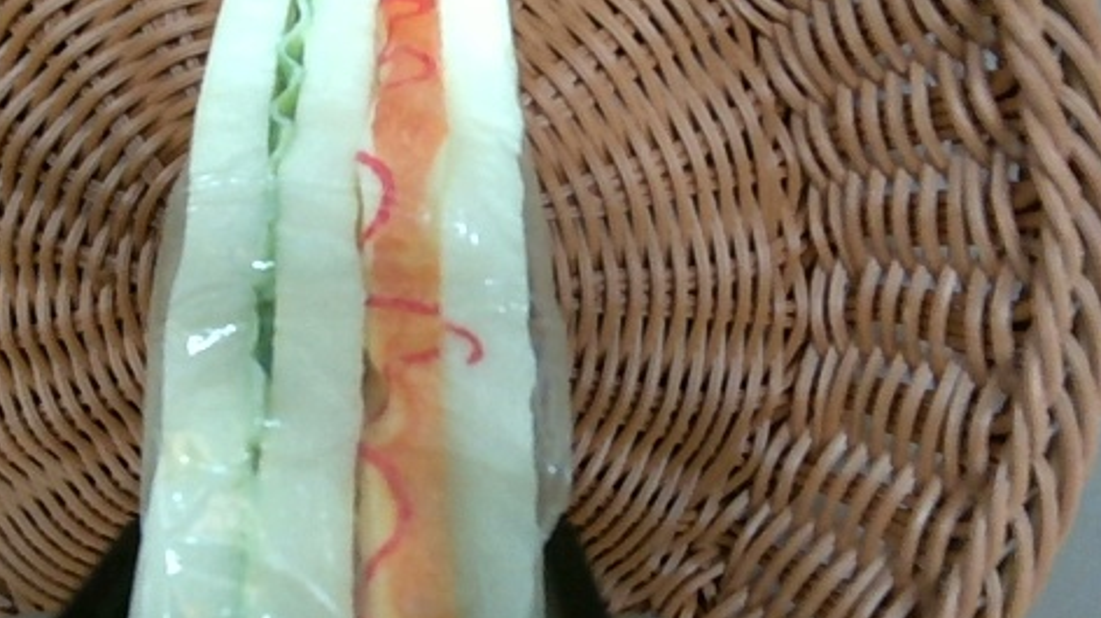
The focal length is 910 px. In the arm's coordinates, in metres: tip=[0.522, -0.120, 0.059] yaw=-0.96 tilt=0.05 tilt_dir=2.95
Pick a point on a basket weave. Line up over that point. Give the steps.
Basket weave: at (791, 164)
Spot straight below the gripper: (377, 453)
Error right in the picture ≈ 0.091 m
Error up in the picture ≈ 0.066 m
Picture right, in the arm's axes = (cos(yaw), sin(yaw)) = (cos(-0.96), sin(-0.96)) = (0.574, -0.819)
Picture up, in the arm's axes = (-sin(yaw), cos(yaw)) = (0.819, 0.574)
Move = error right × picture right + error up × picture up = 0.091 × (0.574, -0.819) + 0.066 × (0.819, 0.574) = (0.106, -0.037) m
New position = tip + move = (0.522, -0.120) + (0.106, -0.037) = (0.628, -0.157) m
Length of the move = √(0.106² + (-0.037)²) = 0.112 m
Lined up before the move (within 0.02 m)? 0.112 ≥ 0.02, so no
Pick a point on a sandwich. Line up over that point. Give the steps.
Sandwich: at (351, 399)
Spot straight below the gripper: (377, 453)
Error right in the picture ≈ 0.004 m
Error up in the picture ≈ 0.045 m
Picture right, in the arm's axes = (cos(yaw), sin(yaw)) = (cos(-0.96), sin(-0.96)) = (0.574, -0.819)
Picture up, in the arm's axes = (-sin(yaw), cos(yaw)) = (0.819, 0.574)
Move = error right × picture right + error up × picture up = 0.004 × (0.574, -0.819) + 0.045 × (0.819, 0.574) = (0.039, 0.023) m
New position = tip + move = (0.522, -0.120) + (0.039, 0.023) = (0.561, -0.097) m
Length of the move = √(0.039² + 0.023²) = 0.045 m
Lined up before the move (within 0.02 m)? 0.045 ≥ 0.02, so no
